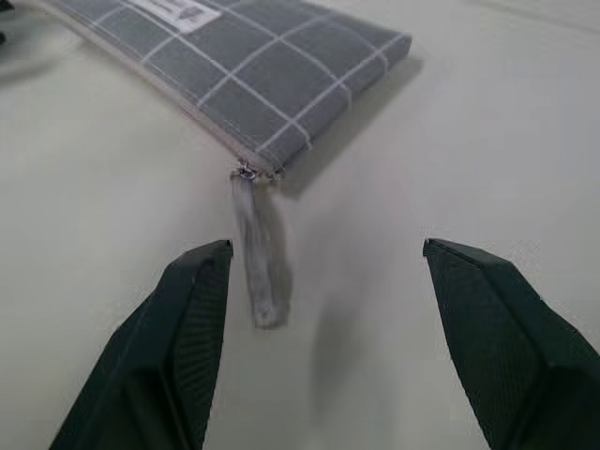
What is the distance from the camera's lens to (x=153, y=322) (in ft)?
0.205

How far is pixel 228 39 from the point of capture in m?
0.194

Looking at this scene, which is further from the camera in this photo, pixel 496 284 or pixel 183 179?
pixel 183 179

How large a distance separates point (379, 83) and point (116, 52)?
14.3cm

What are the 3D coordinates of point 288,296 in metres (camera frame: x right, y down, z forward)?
(-0.003, 0.027, 0.140)

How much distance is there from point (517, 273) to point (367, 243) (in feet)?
0.266

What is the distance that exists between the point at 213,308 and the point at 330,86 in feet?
0.443

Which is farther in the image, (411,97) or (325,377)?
(411,97)

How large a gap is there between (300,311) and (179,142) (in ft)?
0.356

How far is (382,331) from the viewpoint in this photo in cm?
13.1

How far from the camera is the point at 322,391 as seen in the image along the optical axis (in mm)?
121

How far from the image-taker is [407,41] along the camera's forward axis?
0.689 ft

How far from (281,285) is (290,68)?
0.354 ft

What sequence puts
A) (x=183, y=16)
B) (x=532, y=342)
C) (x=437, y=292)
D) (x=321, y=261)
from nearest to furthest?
(x=532, y=342), (x=437, y=292), (x=321, y=261), (x=183, y=16)

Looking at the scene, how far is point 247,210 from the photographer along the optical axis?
15.9 cm

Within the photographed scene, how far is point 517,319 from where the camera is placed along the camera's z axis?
0.204ft

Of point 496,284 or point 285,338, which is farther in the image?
point 285,338

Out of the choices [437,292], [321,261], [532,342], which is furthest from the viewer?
[321,261]

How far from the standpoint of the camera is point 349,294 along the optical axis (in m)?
0.140

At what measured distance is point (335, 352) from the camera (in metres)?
0.128

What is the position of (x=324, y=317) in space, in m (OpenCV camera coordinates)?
(0.011, 0.034, 0.135)

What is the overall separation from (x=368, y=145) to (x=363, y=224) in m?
0.047

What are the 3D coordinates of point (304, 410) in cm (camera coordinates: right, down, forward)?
(0.3, 5.9, 11.8)
